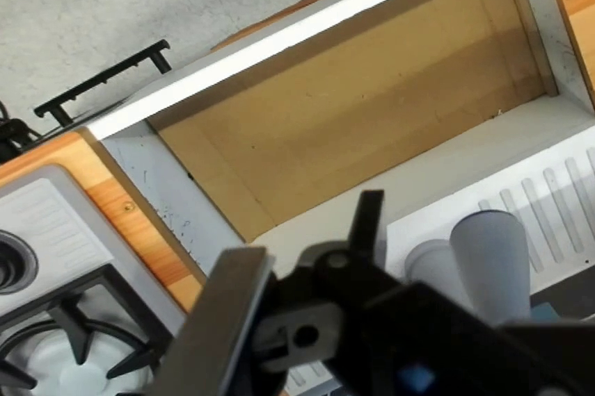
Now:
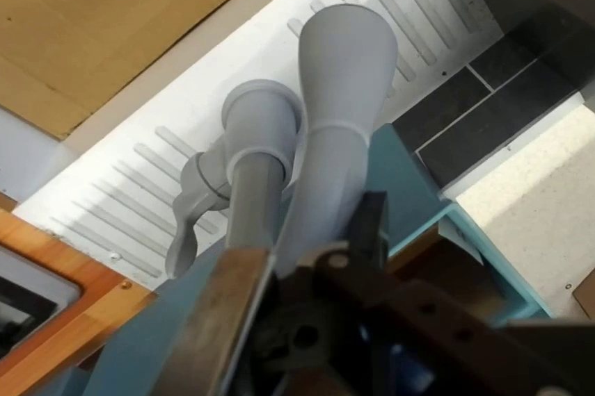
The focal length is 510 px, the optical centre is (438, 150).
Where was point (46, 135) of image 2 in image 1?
[237, 236]
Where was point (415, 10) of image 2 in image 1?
[578, 209]
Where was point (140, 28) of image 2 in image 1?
[340, 169]
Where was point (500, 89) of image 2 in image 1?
out of view
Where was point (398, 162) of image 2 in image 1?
hidden
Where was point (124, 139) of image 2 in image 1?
hidden
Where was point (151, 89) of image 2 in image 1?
hidden
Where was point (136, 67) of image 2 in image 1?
[324, 197]
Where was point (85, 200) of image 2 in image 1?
hidden
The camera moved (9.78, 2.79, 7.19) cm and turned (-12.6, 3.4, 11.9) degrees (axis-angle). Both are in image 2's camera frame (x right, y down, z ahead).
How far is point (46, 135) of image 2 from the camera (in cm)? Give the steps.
Match in image 1: (237, 236)
Lens distortion: small
Without the rotation = (237, 236) rotated by (12.6, -3.4, -11.9) degrees = (217, 167)
Disparity in x = 217 - 46 = 171 px
Pixels from centre = 217 - 438 = -221 px
Depth = (focal length * move right - pixels from centre * move ahead) / disparity = (510 * 9.78 - (-221) * 7.19) / 171 = (4987.8 - (-1588.99)) / 171 = 6576.79 / 171 = 38.5 cm
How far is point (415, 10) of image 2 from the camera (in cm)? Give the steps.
Match in image 1: (578, 209)
Lens distortion: small
Without the rotation = (578, 209) rotated by (12.6, -3.4, -11.9) degrees = (544, 70)
Disparity in x = 544 - 415 = 129 px
Pixels from centre = 544 - 438 = 106 px
Depth = (focal length * move right - pixels from centre * move ahead) / disparity = (510 * 9.78 - 106 * 7.19) / 129 = (4987.8 - 762.14) / 129 = 4225.66 / 129 = 32.8 cm
